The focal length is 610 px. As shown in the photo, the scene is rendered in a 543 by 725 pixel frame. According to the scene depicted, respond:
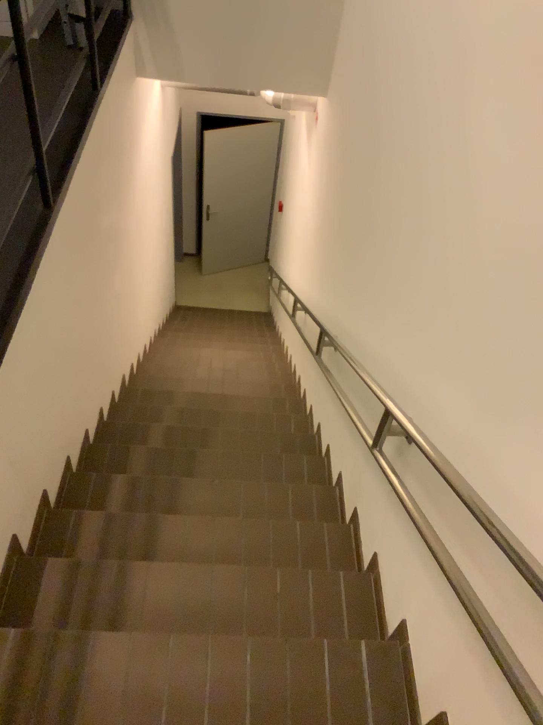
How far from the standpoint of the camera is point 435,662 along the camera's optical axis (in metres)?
1.45

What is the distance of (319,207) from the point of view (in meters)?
3.85

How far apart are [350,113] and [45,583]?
2.46m

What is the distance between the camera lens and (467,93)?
4.82ft

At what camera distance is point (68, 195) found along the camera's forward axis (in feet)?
7.47

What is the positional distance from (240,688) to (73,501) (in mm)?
1101

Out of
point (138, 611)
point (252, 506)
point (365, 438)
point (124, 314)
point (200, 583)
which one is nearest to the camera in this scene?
point (138, 611)

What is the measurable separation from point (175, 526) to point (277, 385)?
2031 millimetres

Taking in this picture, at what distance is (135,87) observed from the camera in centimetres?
380

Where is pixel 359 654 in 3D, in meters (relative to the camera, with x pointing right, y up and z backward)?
(0.24, -0.82, -1.66)

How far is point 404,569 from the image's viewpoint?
1719 millimetres

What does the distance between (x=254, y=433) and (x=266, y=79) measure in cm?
217

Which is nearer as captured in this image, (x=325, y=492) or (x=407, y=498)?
(x=407, y=498)

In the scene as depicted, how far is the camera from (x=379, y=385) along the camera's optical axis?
2146 millimetres

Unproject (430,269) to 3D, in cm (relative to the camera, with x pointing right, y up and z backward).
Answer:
(45, 24, -170)

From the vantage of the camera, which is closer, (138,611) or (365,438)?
(138,611)

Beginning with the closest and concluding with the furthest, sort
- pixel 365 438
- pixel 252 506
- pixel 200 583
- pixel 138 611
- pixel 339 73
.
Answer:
pixel 138 611
pixel 200 583
pixel 365 438
pixel 252 506
pixel 339 73

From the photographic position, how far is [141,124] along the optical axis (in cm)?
411

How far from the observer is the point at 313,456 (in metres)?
3.04

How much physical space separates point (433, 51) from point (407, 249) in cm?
57

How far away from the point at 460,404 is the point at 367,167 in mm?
1439

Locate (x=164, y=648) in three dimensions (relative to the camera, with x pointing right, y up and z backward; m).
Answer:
(-0.28, -0.78, -1.61)
